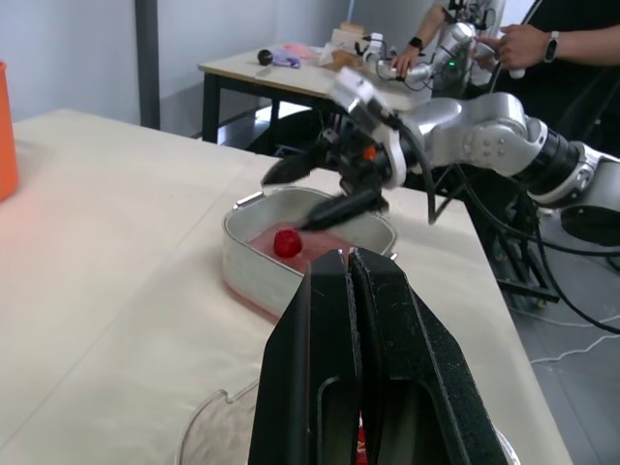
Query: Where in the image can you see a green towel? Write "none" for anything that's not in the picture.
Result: none
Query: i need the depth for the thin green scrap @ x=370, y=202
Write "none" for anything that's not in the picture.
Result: none
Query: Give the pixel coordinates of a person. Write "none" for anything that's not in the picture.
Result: x=529, y=38
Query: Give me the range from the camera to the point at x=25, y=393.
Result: around 26.3 cm
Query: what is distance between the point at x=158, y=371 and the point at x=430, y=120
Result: around 31.9 cm
